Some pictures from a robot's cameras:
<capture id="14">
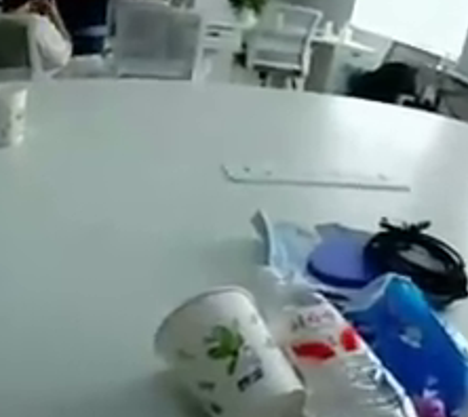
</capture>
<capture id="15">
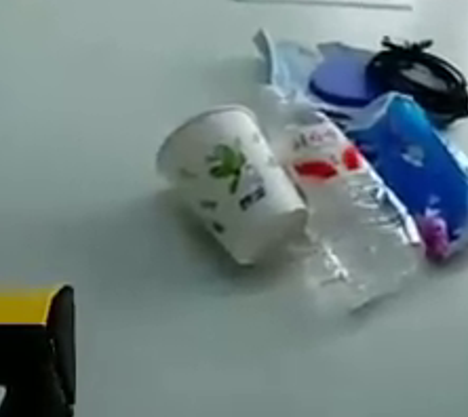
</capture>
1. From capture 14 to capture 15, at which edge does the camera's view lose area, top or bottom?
top
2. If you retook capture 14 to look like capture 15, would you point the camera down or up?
down
